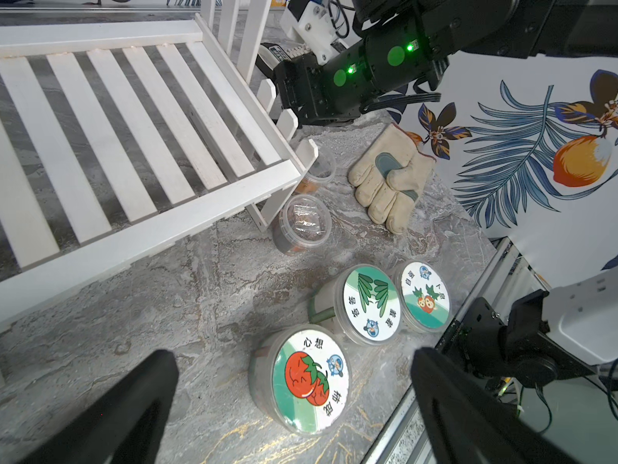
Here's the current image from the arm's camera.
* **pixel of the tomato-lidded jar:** (303, 377)
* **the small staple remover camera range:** no small staple remover in view
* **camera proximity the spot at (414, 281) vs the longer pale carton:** can't see any longer pale carton
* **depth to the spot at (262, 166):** 10.1 inches
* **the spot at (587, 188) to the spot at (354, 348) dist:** 20.5 inches
